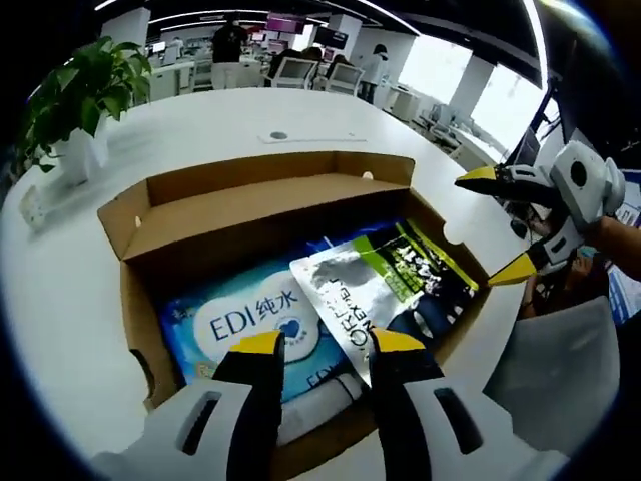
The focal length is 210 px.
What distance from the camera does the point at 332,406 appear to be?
0.120 m

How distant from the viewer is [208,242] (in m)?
0.131

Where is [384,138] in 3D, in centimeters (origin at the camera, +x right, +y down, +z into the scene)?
(17.7, -31.4, 59.7)

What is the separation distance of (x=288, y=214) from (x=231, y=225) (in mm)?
45

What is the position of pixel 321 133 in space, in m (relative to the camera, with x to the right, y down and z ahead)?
(-0.017, -0.266, 0.491)

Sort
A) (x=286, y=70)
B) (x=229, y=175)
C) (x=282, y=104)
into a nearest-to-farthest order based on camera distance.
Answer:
(x=229, y=175)
(x=282, y=104)
(x=286, y=70)

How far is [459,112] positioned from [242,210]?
5334 millimetres

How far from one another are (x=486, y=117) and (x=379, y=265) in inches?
203.05

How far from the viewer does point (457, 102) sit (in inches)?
134.30

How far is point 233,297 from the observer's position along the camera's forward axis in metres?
0.155

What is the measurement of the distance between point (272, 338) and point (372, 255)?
0.118 meters

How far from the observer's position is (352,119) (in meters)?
0.650

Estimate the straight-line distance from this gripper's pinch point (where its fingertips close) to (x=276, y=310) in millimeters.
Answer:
49

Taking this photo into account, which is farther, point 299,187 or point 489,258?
point 489,258

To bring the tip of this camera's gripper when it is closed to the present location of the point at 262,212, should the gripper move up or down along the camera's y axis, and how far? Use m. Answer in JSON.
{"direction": "up", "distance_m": 0.070}

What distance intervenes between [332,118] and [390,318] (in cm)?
63.3

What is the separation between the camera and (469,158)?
6.044ft

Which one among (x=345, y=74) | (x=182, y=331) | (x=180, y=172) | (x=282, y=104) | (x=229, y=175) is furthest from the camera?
(x=345, y=74)

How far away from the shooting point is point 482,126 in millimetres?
3201

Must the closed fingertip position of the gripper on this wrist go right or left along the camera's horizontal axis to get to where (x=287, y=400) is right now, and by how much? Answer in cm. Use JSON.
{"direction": "left", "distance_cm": 2.7}

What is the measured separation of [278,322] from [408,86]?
602.9 centimetres

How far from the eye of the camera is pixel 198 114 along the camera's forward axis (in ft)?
1.465

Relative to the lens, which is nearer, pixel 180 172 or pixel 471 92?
pixel 180 172

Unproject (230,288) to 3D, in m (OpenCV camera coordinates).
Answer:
(-0.079, 0.040, 0.158)

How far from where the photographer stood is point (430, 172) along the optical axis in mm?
525

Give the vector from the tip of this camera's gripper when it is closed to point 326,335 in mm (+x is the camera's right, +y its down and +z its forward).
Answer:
(1, 24, 28)

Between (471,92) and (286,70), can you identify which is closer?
(286,70)
